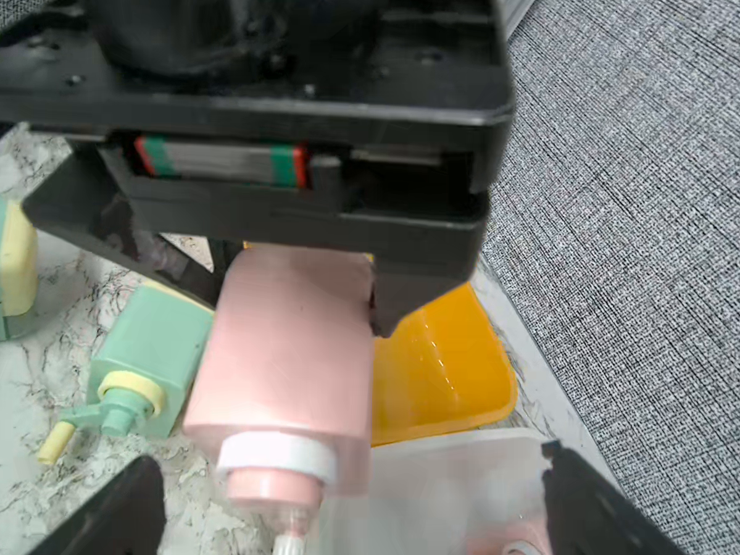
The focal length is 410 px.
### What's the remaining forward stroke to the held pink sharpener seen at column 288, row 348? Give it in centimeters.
2.5

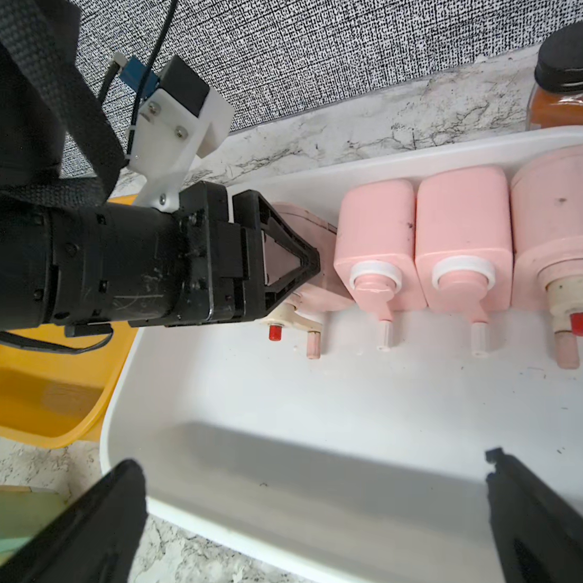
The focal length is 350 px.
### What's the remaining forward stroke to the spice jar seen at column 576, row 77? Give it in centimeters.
16.9

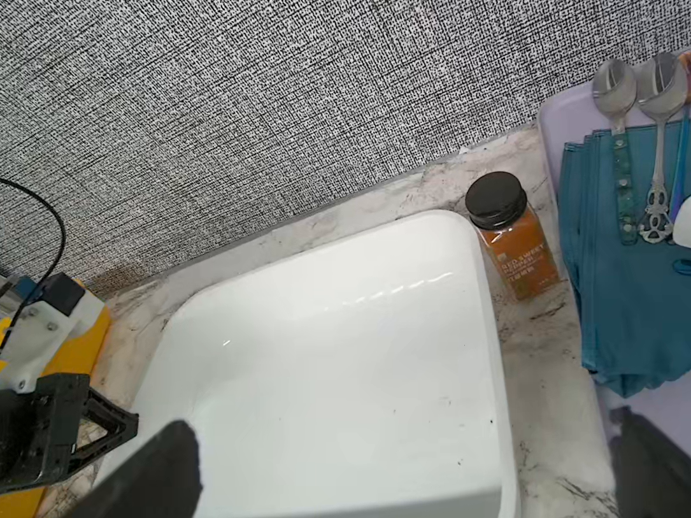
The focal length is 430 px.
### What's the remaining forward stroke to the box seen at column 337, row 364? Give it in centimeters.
21.5

